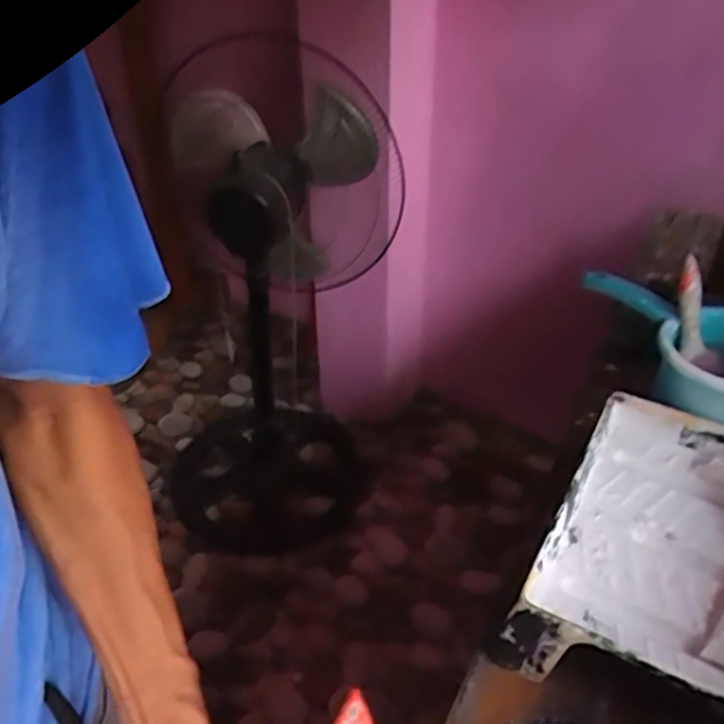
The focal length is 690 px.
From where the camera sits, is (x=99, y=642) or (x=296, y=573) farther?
(x=296, y=573)

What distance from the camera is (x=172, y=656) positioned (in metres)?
0.37

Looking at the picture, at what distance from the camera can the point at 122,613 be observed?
374 millimetres

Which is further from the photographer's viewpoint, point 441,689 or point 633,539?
point 441,689

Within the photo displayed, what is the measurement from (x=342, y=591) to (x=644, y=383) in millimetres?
925

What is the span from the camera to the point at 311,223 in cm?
148.2

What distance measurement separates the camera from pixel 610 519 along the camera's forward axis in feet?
2.08

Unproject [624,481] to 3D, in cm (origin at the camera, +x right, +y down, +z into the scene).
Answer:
(25.8, 11.8, 67.3)

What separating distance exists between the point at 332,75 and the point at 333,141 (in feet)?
0.42

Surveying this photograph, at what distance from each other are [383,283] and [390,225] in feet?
0.76

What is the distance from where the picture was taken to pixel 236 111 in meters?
1.27

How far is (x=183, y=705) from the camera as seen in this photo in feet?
1.19

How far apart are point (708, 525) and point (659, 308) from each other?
23.7 centimetres

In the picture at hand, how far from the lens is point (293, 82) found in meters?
1.30

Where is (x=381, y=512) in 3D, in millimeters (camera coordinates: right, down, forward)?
(48, 369, 1688)

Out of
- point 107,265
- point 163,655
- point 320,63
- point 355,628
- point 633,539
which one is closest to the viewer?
point 107,265

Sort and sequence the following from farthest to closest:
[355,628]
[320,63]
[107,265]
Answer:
[355,628] → [320,63] → [107,265]

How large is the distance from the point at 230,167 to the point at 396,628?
0.96 metres

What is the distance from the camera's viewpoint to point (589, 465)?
66.0cm

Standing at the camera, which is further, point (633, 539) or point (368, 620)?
point (368, 620)

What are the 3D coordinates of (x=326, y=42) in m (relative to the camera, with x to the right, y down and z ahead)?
(-0.063, -0.571, 1.224)

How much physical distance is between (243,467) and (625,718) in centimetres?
134.7

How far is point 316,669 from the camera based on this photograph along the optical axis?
1339mm
